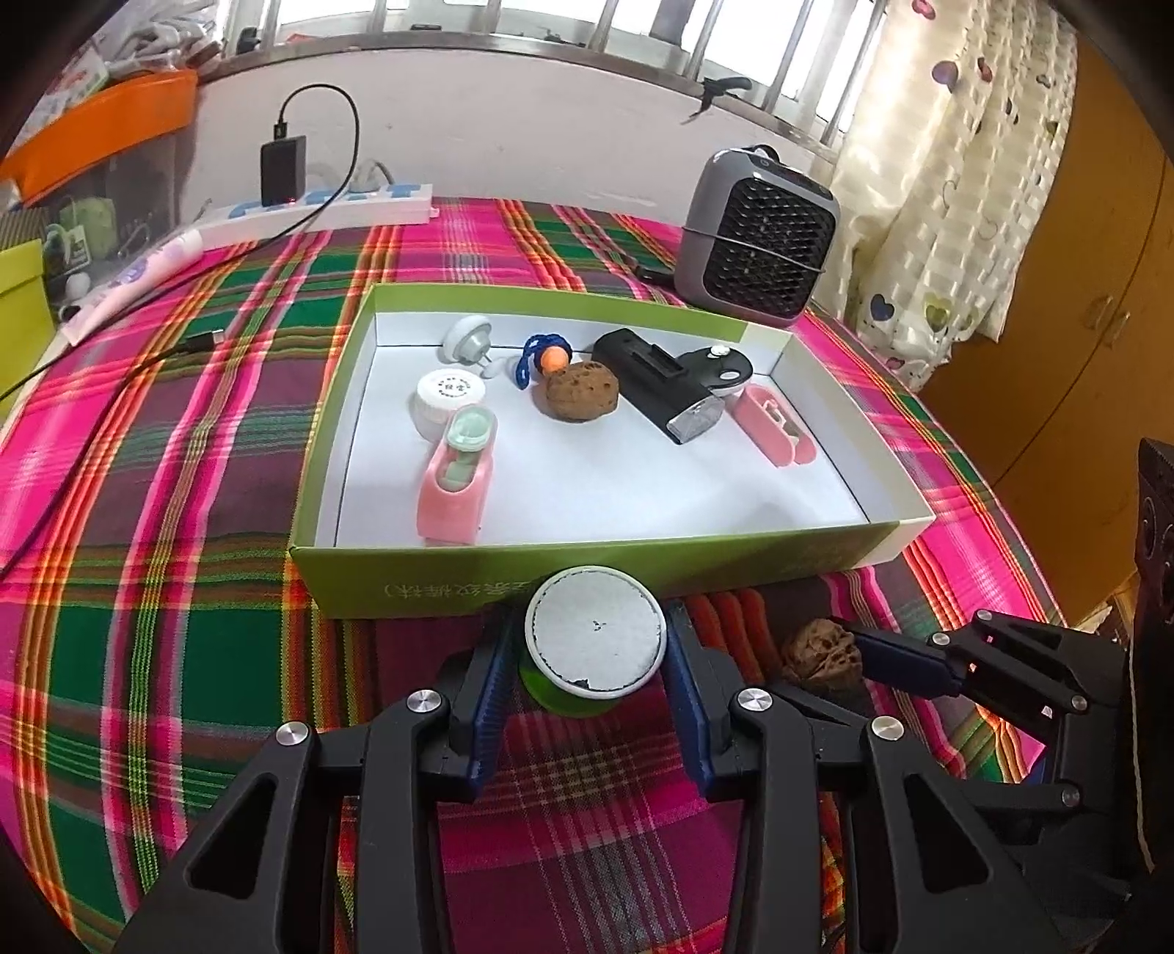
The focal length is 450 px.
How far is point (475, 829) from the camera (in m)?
0.089
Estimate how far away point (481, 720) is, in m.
0.075
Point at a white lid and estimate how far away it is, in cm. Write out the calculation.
Position in the image: (593, 621)
Edge pixels: (525, 632), (665, 632)
Apparent size = 665 - 525 = 140 px
Physical size: about 3.4 cm
Depth = focal length * physical size / apparent size = 450 * 3.4 / 140 = 10.9 cm
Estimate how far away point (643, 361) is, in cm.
20.0
